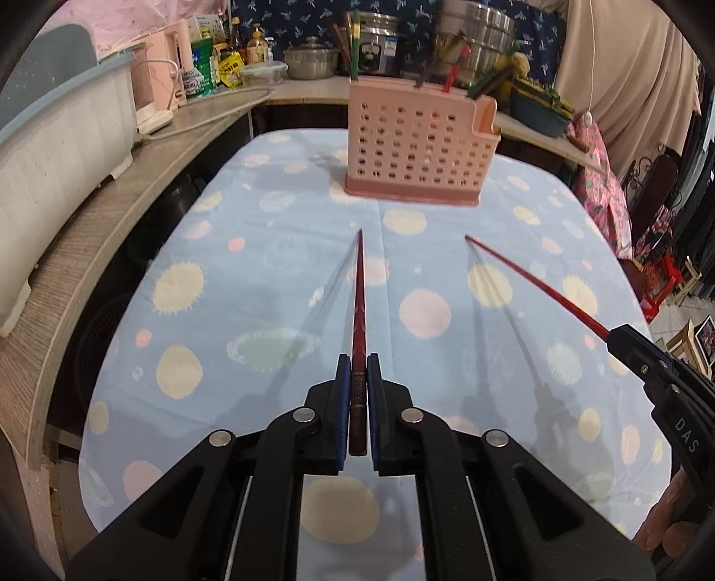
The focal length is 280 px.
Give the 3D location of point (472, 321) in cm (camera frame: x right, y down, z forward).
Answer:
(10.3, 2.8, 23.4)

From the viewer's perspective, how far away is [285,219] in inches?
11.85

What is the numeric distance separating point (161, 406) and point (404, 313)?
0.224 meters

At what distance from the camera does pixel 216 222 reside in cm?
29.4

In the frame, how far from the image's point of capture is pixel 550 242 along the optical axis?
0.312 m

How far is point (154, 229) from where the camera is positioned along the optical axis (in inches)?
17.94

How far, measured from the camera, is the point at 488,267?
27.5 centimetres

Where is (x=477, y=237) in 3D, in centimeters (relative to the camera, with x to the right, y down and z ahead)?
(14.1, -6.2, 30.2)

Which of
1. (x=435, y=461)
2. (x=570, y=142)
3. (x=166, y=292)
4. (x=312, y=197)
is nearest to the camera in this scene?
(x=435, y=461)

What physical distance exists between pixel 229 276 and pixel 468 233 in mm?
269

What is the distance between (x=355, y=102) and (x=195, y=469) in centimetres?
31.6

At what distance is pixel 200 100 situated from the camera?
482 millimetres

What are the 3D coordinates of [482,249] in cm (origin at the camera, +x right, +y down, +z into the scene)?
(14.2, -4.7, 29.0)

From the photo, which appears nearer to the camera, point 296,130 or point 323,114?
point 296,130

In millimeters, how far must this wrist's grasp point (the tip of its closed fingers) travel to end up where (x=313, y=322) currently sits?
102

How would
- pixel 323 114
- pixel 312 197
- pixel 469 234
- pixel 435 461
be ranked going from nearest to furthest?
1. pixel 435 461
2. pixel 469 234
3. pixel 312 197
4. pixel 323 114

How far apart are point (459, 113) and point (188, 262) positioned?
0.335 m

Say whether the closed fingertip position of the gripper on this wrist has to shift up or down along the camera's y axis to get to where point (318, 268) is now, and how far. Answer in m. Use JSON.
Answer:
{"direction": "up", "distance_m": 0.055}

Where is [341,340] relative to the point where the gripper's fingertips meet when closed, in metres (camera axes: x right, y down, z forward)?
(-0.014, 0.005, 0.087)

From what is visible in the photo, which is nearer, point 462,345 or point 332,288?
point 462,345

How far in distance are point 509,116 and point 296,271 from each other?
0.900 metres

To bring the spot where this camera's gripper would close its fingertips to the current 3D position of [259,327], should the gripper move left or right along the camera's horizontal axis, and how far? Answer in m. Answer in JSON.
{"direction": "left", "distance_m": 0.082}

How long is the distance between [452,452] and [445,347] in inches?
6.39

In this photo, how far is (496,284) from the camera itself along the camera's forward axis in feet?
0.855

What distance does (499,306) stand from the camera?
245 millimetres

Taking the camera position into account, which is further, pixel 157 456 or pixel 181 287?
pixel 181 287

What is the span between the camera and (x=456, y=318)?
9.23 inches
